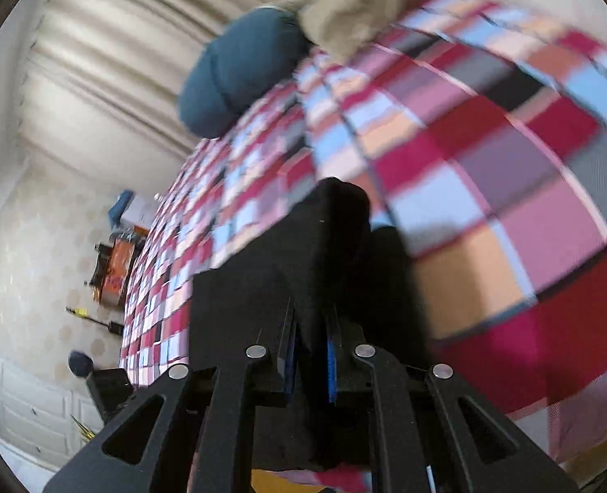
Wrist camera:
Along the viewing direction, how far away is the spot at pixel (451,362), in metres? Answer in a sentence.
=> The picture puts the spot at pixel (451,362) at a depth of 0.123 m.
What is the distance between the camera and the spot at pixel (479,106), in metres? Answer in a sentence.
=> The range from the camera to the spot at pixel (479,106) is 0.158 m.
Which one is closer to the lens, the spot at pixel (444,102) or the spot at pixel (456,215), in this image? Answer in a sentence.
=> Between the spot at pixel (456,215) and the spot at pixel (444,102), the nearer to the camera turns out to be the spot at pixel (456,215).
